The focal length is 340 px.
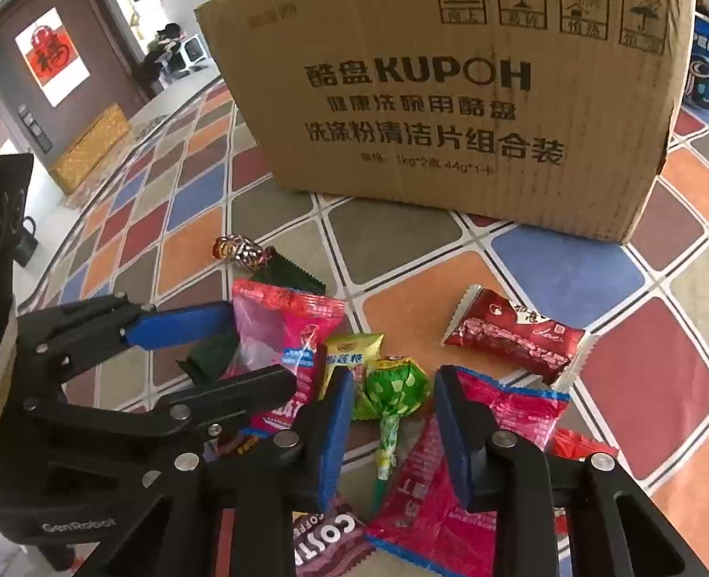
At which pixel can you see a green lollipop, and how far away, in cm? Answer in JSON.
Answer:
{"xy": [394, 390], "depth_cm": 11.9}

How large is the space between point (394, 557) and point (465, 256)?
14.7 centimetres

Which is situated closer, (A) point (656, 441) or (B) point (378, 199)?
(A) point (656, 441)

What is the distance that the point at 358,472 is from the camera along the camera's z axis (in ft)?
0.416

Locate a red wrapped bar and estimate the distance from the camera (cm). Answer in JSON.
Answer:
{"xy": [513, 335], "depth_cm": 11.9}

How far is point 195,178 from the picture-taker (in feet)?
1.048

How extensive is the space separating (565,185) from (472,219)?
2.39 inches

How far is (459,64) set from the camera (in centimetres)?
10.2

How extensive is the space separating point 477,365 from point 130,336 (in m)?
0.159

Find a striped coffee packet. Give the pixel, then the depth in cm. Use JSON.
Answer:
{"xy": [333, 542], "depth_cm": 10.7}

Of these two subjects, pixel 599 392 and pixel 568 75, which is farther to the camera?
pixel 599 392

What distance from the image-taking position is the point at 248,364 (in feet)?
0.429

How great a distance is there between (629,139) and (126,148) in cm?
81.8

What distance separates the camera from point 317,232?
209mm

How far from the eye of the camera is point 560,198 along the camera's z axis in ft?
0.430

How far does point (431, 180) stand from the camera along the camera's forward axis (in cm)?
16.5

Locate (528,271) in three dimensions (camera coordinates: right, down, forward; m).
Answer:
(0.085, -0.008, 0.150)

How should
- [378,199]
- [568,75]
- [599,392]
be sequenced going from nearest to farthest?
[568,75]
[599,392]
[378,199]

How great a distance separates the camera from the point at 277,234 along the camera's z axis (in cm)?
22.1

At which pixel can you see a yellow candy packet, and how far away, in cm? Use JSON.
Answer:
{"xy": [352, 354], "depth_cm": 14.2}

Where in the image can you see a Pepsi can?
(706, 66)

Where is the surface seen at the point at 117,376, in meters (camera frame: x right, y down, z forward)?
(-0.182, 0.066, 0.203)
